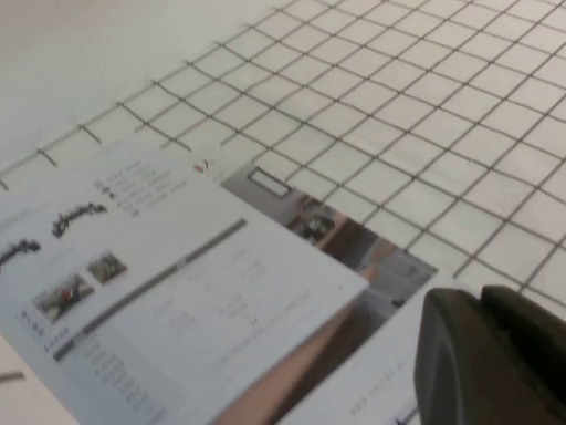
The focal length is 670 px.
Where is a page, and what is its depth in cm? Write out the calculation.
Pixel: (149, 294)
Endpoints: (32, 368), (232, 196)
Size in the image = √((232 - 32)² + (368 - 196)²) = 264 px
Physical size ≈ 20.8 cm
Distance from the camera = focal length · physical size / size in the image = 670 · 20.8 / 264 = 52.8 cm
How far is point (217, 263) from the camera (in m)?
0.507
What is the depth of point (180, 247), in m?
0.524
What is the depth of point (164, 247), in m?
0.525
